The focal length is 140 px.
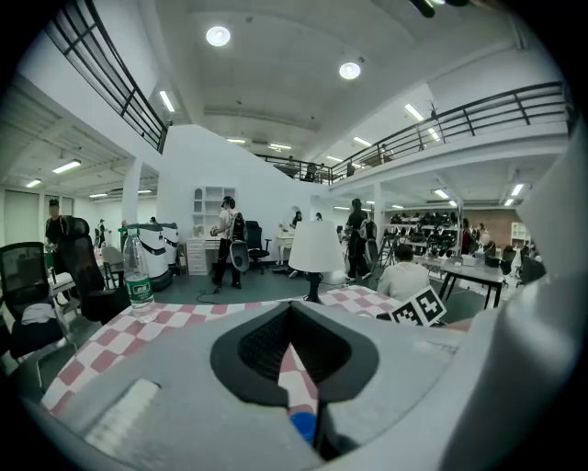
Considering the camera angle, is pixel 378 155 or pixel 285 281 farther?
pixel 378 155

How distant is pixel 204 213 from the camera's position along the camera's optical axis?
276.9 cm

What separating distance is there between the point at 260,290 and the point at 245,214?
1810 millimetres

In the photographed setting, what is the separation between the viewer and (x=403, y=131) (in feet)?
8.310

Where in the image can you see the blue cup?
[301, 428]

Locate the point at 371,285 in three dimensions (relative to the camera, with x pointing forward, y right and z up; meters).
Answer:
(2.312, 1.558, -1.005)

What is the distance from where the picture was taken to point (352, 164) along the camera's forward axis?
5121 mm

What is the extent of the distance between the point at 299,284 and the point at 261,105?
6.658 m

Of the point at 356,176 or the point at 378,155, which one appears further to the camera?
the point at 356,176

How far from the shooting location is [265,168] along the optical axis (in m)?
3.350

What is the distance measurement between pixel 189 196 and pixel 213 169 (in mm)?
831

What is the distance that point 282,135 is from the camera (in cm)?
656.2

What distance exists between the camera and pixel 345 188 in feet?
15.760

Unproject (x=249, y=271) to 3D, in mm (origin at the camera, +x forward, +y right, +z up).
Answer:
(2983, -887, -880)

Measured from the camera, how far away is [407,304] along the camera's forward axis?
0.199 metres

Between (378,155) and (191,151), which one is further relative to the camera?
(378,155)

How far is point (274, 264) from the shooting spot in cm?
352.6

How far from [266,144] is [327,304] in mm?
8297
